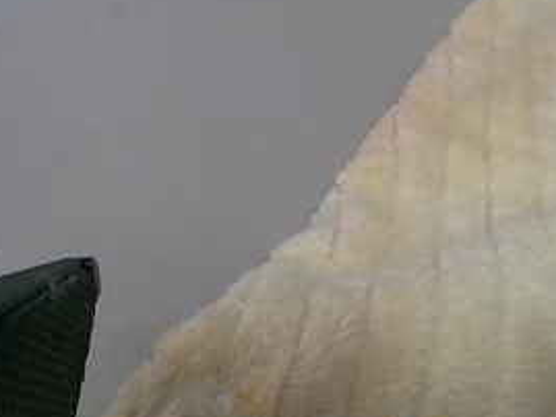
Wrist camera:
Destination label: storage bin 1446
Measure the spot at column 257, row 360 to the towel located at column 550, row 339, straight line. Measure in meters. Roughly 0.062 m.
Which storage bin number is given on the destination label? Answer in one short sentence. The label gives storage bin 1446.
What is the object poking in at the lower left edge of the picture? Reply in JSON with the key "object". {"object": "dark gripper finger"}
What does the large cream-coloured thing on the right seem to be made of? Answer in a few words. Soft, fluffy fabric
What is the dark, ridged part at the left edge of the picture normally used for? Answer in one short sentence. It is normally used for gripping and holding objects.
